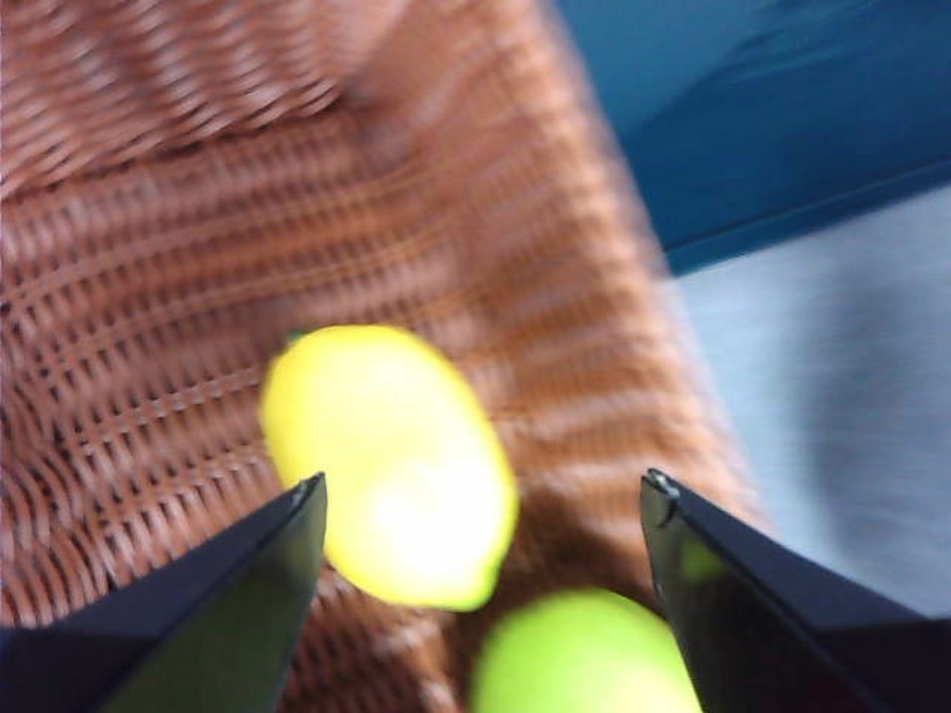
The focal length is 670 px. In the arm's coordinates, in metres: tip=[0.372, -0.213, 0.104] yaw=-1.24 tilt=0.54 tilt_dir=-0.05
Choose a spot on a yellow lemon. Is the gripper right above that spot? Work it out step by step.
Yellow lemon: pixel (393, 467)
Going straight down, the gripper lands at: (458, 485)
Offset right in the picture ≈ -0.015 m
Offset up in the picture ≈ 0.004 m
Picture right, in the arm's axes = (cos(yaw), sin(yaw)) = (cos(-1.24), sin(-1.24)) = (0.325, -0.946)
Picture up, in the arm's axes = (-sin(yaw), cos(yaw)) = (0.946, 0.325)
Move = offset right · picture right + offset up · picture up = -0.015 · (0.325, -0.946) + 0.004 · (0.946, 0.325) = (-0.001, 0.015) m
New position = tip + move = (0.372, -0.213) + (-0.001, 0.015) = (0.371, -0.198) m
Length of the move = √((-0.001)² + 0.015²) = 0.015 m
Lined up (within 0.02 m)? 0.015 < 0.02, so yes
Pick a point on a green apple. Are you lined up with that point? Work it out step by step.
Green apple: pixel (587, 655)
Going straight down, the gripper lands at: (458, 485)
Offset right in the picture ≈ 0.032 m
Offset up in the picture ≈ -0.040 m
Picture right, in the arm's axes = (cos(yaw), sin(yaw)) = (cos(-1.24), sin(-1.24)) = (0.325, -0.946)
Picture up, in the arm's axes = (-sin(yaw), cos(yaw)) = (0.946, 0.325)
Move = offset right · picture right + offset up · picture up = 0.032 · (0.325, -0.946) + (-0.040) · (0.946, 0.325) = (-0.027, -0.043) m
New position = tip + move = (0.372, -0.213) + (-0.027, -0.043) = (0.345, -0.256) m
Length of the move = √((-0.027)² + (-0.043)²) = 0.051 m
Lined up (within 0.02 m)? 0.051 ≥ 0.02, so no
